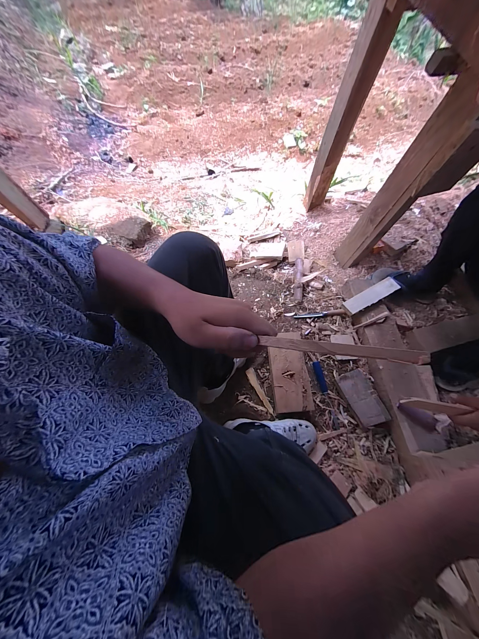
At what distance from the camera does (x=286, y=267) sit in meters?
1.13

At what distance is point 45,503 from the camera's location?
166mm

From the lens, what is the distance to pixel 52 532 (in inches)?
5.84

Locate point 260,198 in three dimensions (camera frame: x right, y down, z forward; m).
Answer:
(0.144, -0.819, 1.482)

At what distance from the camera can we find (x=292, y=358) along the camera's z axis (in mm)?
763

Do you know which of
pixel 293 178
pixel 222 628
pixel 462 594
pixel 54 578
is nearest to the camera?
pixel 54 578

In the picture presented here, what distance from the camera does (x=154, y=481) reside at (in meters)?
0.27

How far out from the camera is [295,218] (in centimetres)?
129.4

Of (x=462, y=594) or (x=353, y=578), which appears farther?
(x=462, y=594)

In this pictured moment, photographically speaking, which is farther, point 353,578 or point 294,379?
point 294,379

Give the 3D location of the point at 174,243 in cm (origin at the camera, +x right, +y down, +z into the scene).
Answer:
(-13.1, -15.4, 44.8)

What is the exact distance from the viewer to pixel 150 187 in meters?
1.75

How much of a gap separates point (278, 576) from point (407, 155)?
95.5cm

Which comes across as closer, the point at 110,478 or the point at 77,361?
the point at 110,478

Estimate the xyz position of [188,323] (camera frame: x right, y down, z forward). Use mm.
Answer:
(-54, 3, 237)

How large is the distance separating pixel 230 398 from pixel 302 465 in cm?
37.5

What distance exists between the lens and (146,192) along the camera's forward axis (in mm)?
1676

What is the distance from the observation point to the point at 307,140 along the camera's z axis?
7.382ft

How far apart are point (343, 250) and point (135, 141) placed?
7.352 feet

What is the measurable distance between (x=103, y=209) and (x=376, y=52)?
1.26 meters

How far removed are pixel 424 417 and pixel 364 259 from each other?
659 mm

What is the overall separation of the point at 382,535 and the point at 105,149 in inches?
116.54

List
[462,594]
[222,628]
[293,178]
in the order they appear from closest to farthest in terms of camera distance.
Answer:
[222,628] < [462,594] < [293,178]
